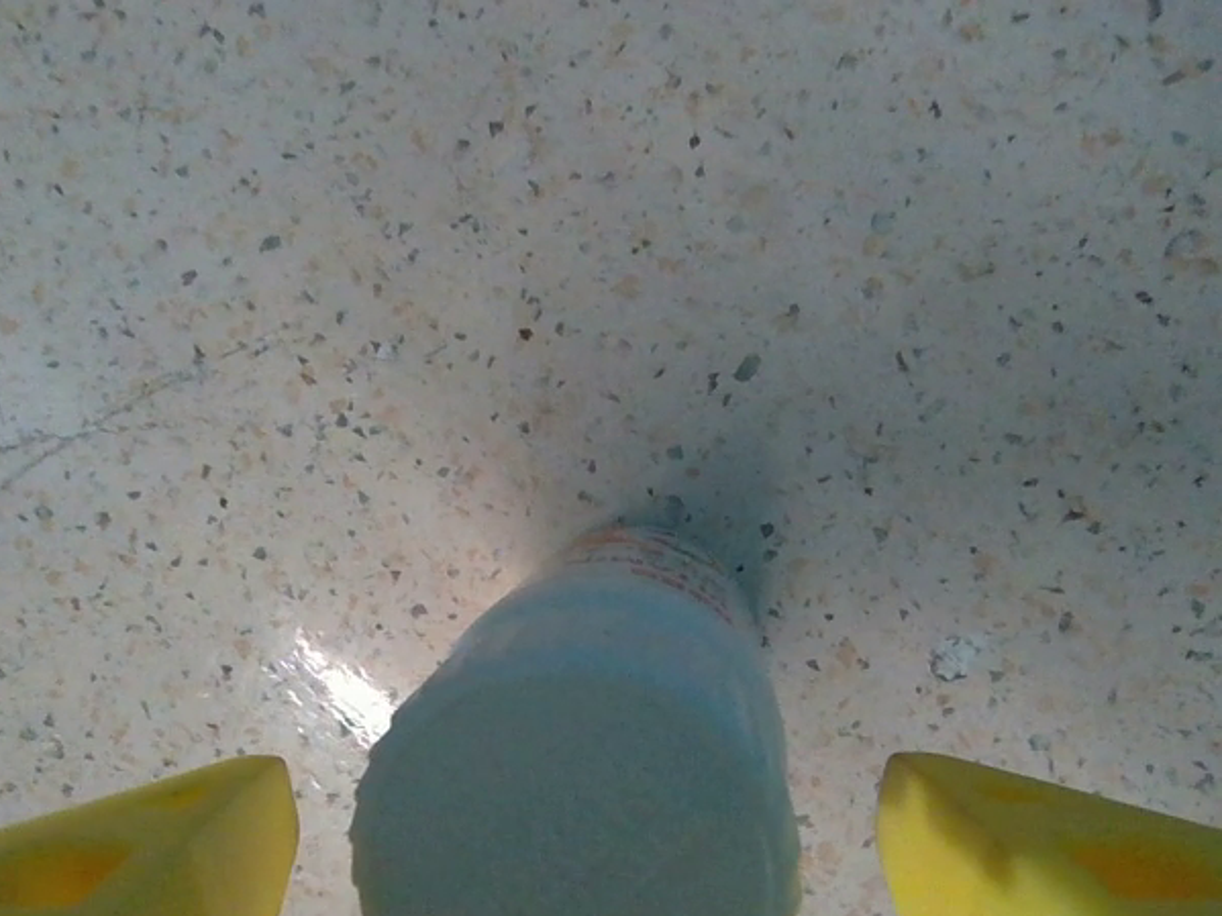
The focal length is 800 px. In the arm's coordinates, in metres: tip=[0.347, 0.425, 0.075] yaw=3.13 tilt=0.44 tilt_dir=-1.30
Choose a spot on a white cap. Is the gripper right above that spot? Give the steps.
White cap: at (580, 817)
Where the gripper would land: (584, 794)
Offset right in the image ≈ 0.003 m
Offset up in the image ≈ 0.008 m, after correcting for the viewing angle (in raw pixels, the point is below the landing spot)
Image right, in the arm's axes = (cos(yaw), sin(yaw)) = (cos(3.13), sin(3.13)) = (-1.000, 0.012)
Image up, in the arm's axes = (-sin(yaw), cos(yaw)) = (-0.012, -1.000)
Move = offset right × image right + offset up × image up = 0.003 × (-1.000, 0.012) + 0.008 × (-0.012, -1.000) = (-0.003, -0.008) m
Target = tip + move = (0.347, 0.425) + (-0.003, -0.008) = (0.344, 0.417) m
Distance to move = √((-0.003)² + (-0.008)²) = 0.009 m
Lined up (within 0.02 m)? 0.009 < 0.02, so yes
